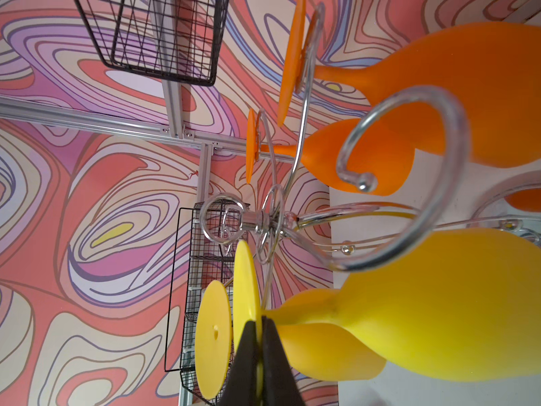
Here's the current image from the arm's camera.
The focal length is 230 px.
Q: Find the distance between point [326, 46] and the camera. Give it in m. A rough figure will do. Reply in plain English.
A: The range from the camera to point [326, 46] is 0.39 meters.
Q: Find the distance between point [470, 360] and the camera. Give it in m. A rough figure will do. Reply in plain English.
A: The range from the camera to point [470, 360] is 0.11 meters.
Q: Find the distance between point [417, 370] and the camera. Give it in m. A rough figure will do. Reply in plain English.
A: The range from the camera to point [417, 370] is 0.12 meters.
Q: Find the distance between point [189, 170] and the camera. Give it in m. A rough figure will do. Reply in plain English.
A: The range from the camera to point [189, 170] is 0.63 meters.
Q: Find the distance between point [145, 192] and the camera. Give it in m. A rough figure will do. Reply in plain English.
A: The range from the camera to point [145, 192] is 0.59 meters.
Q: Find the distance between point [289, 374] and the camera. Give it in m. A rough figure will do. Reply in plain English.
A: The range from the camera to point [289, 374] is 0.07 meters.
